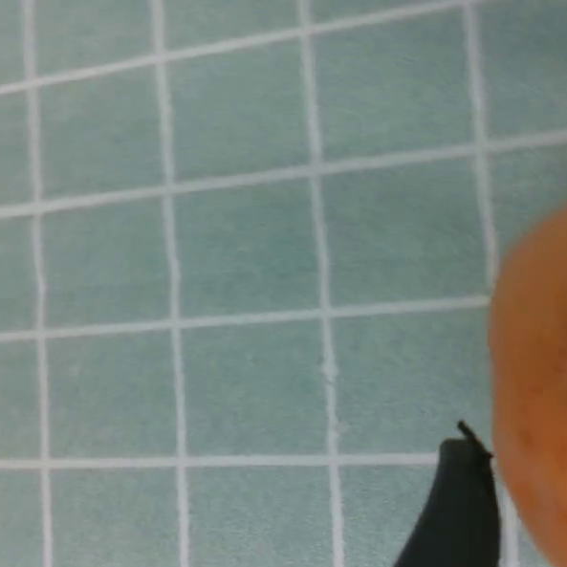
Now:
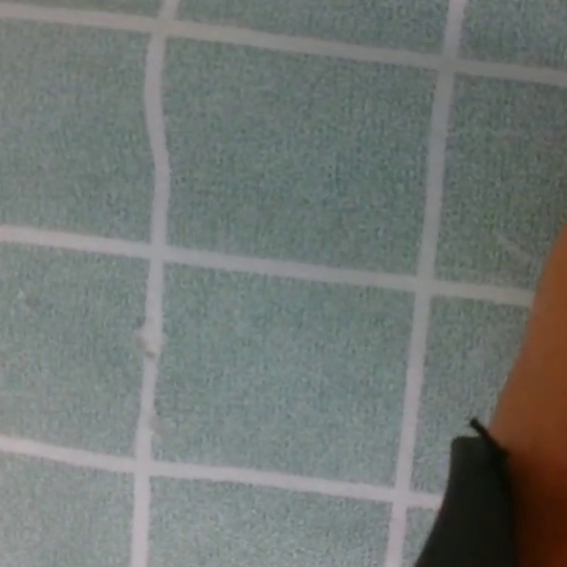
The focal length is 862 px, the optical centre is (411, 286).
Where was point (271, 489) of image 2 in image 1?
[417, 461]
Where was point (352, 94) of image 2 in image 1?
[428, 184]
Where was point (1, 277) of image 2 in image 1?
[235, 349]
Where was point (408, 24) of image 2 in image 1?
[455, 134]
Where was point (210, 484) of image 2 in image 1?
[377, 465]
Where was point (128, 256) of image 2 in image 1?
[309, 319]
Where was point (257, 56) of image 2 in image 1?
[369, 177]
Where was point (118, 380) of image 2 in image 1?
[310, 402]
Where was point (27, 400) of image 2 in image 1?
[256, 427]
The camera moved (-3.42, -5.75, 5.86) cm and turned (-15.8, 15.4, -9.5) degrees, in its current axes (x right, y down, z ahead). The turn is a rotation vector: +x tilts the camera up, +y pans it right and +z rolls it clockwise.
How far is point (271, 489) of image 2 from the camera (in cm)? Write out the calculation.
In image 1: (417, 461)
Lens distortion: small
Corrected for the turn = (417, 461) rotated by (15.8, -15.4, 9.5) degrees = (172, 201)
Shift in y = 201 - 489 = -288 px
Pixels from centre = 201 - 286 = -85 px
Depth = (focal length · move down - pixels from centre · move ahead) / shift = (862 · (-5.75) - (-85) · 5.86) / (-288) = (-4956.5 - (-498.1)) / (-288) = -4458.4 / (-288) = 15.5 cm
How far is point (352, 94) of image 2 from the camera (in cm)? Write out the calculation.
In image 1: (428, 184)
Lens distortion: small
Corrected for the turn = (428, 184) rotated by (15.8, -15.4, 9.5) degrees = (224, -95)
Shift in y = -95 - 94 = -189 px
Pixels from centre = -95 - 286 = -381 px
Depth = (focal length · move down - pixels from centre · move ahead) / shift = (862 · (-5.75) - (-381) · 5.86) / (-189) = (-4956.5 - (-2232.66)) / (-189) = -2723.84 / (-189) = 14.4 cm
